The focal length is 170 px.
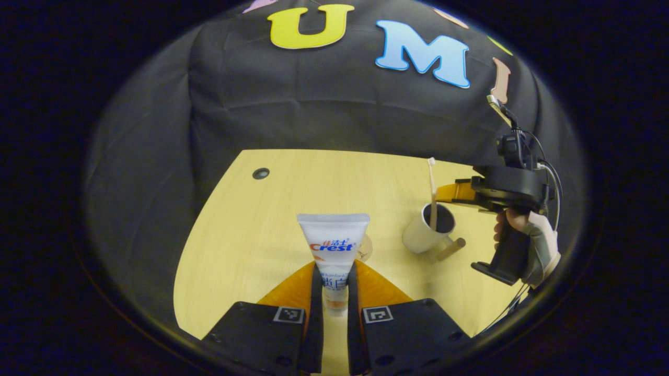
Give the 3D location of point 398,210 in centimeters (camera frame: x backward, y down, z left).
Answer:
(-43.1, 6.0, -17.4)

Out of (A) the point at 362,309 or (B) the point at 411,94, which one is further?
(B) the point at 411,94

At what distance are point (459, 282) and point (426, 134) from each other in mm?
620

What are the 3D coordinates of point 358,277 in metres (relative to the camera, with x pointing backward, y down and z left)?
(-0.111, 0.074, -0.018)

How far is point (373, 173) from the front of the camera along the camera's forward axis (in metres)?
0.536

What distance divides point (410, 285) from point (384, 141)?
60.0 cm

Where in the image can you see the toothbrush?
(432, 190)

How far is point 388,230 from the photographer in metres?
0.388

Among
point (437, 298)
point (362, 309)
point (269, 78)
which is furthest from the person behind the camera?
point (269, 78)

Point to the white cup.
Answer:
(422, 236)

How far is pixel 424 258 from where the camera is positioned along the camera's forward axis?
1.074 ft

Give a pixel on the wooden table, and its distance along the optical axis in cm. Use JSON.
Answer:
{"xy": [251, 241], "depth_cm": 35.4}

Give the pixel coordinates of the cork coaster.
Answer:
(367,248)

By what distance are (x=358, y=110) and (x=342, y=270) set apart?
0.618m

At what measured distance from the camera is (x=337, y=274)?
112 millimetres

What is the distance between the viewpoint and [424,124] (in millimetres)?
549

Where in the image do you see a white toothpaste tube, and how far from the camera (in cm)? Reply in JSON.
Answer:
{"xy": [333, 237], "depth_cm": 9.2}

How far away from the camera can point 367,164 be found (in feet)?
1.859

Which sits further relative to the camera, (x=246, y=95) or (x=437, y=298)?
(x=246, y=95)

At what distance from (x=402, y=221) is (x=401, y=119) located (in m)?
0.448

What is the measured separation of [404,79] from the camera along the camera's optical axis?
0.428 metres

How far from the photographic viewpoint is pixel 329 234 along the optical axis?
91 millimetres
